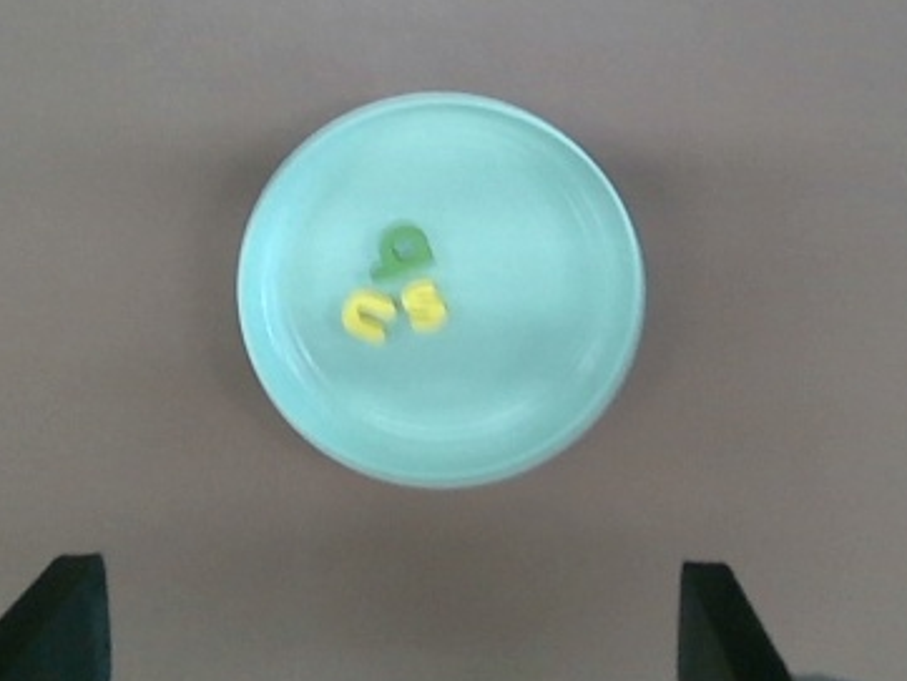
Distance from the jaw tips to the green plate located at x=513, y=360 along the approach axis?
Answer:
roughly 34.5 cm
So if I just push forward from here, do I pass within 3 cm of the green plate located at x=513, y=360?
Answer:
no
